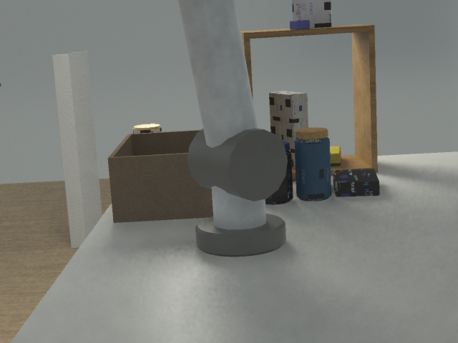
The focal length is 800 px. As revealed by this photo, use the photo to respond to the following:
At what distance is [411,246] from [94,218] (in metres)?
3.66

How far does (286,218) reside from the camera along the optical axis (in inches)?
55.63

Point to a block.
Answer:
[299,24]

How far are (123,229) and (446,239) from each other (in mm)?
547

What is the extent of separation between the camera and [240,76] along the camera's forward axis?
1.18 m

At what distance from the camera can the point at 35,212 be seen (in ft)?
17.59

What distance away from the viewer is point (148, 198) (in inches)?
56.80

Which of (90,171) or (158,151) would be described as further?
(90,171)

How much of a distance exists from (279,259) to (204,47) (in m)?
0.33

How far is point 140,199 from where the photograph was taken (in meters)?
1.44

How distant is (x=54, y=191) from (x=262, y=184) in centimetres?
501.0

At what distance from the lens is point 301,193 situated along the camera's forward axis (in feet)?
5.02

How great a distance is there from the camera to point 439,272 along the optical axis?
1.08 metres

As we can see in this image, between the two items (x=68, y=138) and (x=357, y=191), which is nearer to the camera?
(x=357, y=191)

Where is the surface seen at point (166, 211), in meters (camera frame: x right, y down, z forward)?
(-0.114, 0.072, 1.448)

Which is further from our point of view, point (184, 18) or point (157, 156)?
point (157, 156)

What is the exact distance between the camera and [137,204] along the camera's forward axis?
4.741ft

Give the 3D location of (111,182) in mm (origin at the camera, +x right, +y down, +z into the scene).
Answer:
(-211, 20, 1437)
